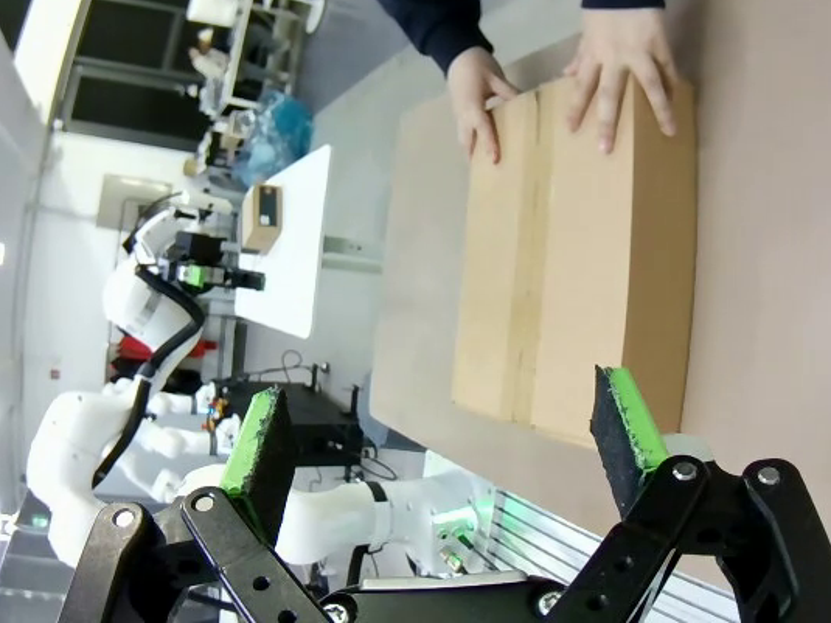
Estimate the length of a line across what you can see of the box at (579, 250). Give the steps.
Actual span ~ 30.3 cm
Edges: (565, 440), (591, 108)
Span in the image = sqrt((591 - 565)**2 + (440 - 108)**2) = 333 px
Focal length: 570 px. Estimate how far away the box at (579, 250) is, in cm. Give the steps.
Depth = focal length * actual span / span in the image = 570 * 30.3 / 333 = 51.9 cm
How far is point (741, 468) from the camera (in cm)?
41.9
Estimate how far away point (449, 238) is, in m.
0.896
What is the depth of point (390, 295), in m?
1.049
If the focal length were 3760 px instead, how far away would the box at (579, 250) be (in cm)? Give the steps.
Depth = focal length * actual span / span in the image = 3760 * 30.3 / 333 = 342.1 cm
